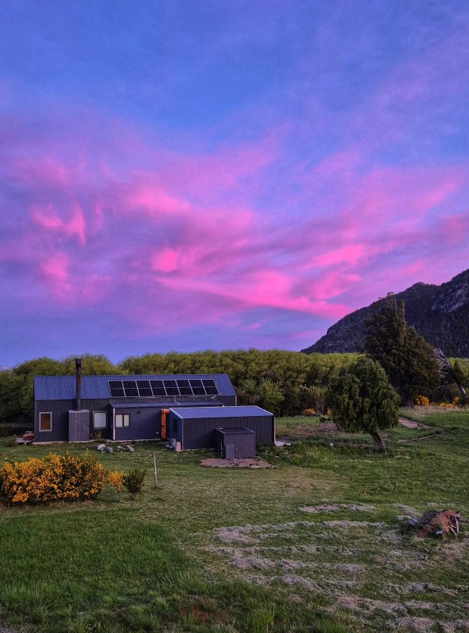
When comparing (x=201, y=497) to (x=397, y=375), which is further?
(x=397, y=375)

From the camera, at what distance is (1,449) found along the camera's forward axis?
29.7 meters

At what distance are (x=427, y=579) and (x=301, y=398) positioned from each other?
48138 mm

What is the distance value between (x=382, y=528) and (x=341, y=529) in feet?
4.04

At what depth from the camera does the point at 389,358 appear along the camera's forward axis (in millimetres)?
54972

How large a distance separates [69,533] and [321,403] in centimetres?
4779

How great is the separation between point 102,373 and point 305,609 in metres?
48.0

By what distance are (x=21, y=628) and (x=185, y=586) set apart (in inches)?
113

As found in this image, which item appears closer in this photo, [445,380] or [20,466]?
[20,466]

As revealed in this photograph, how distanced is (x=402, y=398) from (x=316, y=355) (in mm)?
12503

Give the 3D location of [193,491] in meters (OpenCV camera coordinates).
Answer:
(-1.56, 6.68, 16.96)

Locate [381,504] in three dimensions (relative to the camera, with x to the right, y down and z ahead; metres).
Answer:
(5.35, 6.85, 16.34)

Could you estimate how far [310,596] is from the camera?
814cm

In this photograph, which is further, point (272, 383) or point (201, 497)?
point (272, 383)

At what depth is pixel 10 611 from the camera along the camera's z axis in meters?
7.07

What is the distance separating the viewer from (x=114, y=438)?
112 feet

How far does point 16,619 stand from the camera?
677cm

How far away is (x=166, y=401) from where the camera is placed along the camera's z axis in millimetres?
37311

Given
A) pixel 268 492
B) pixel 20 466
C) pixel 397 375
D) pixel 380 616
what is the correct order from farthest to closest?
1. pixel 397 375
2. pixel 268 492
3. pixel 20 466
4. pixel 380 616

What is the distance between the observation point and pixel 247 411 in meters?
33.9

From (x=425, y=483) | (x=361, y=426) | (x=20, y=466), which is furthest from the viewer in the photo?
(x=361, y=426)

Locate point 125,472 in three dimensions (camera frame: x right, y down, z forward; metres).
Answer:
(-5.00, 7.17, 20.46)

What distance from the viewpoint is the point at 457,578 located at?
9.67m
